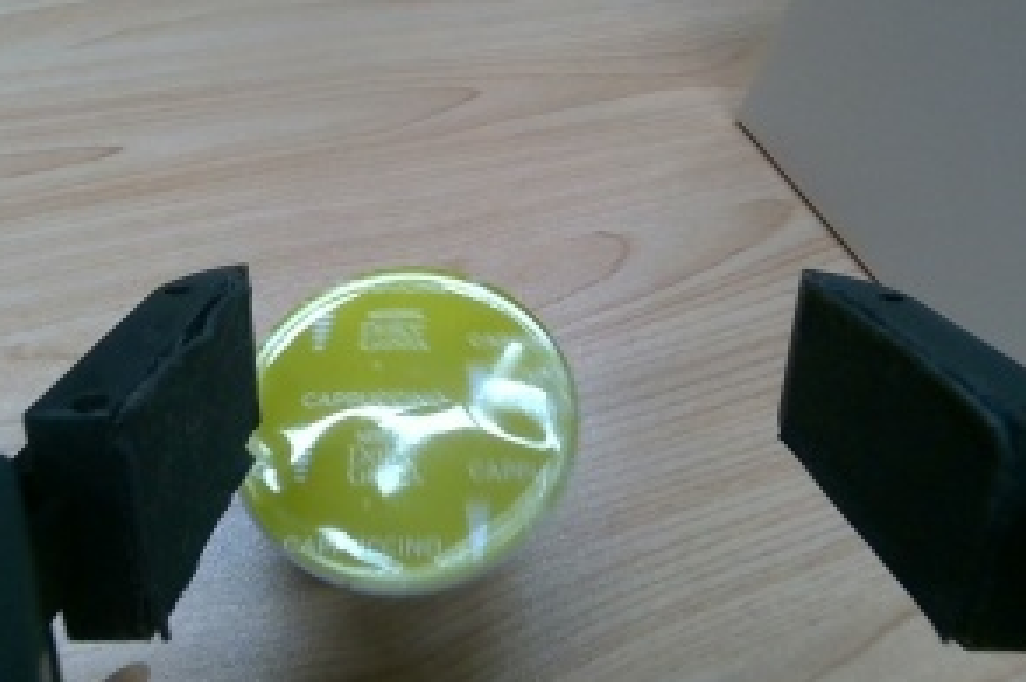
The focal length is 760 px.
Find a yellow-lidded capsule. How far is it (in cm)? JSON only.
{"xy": [414, 435], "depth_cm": 9.8}
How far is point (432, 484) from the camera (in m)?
0.096
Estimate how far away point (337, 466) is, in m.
0.097
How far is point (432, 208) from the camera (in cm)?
19.0
